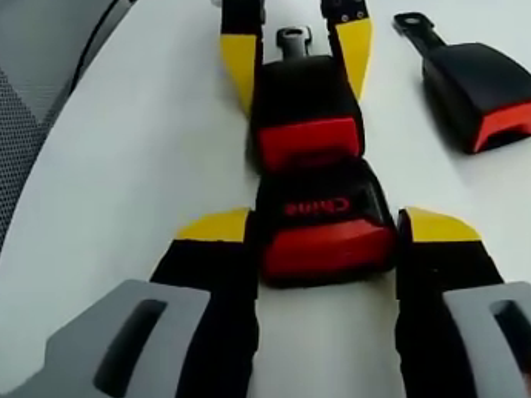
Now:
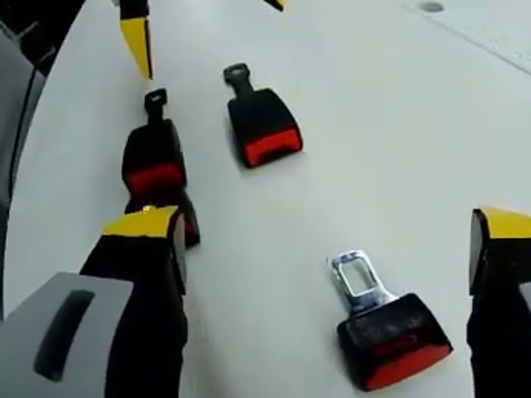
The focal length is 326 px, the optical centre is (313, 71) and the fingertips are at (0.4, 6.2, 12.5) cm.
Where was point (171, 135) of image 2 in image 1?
[337, 79]
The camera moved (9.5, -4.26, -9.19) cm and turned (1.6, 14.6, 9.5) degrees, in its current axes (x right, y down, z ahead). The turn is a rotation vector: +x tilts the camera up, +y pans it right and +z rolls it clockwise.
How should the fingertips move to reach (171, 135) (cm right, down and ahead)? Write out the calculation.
Match in image 1: (337, 79)
Lens distortion: too large to triangulate
Depth by eye ≈ 25.7 cm
Right of the camera ≈ -12.1 cm
Down from the camera ≈ 5.6 cm
Offset = (right, down, depth) - fingertips = (-12.1, 5.6, 25.7) - (0.4, 6.2, 12.5) = (-12.5, -0.6, 13.2) cm
Between the fingers? no
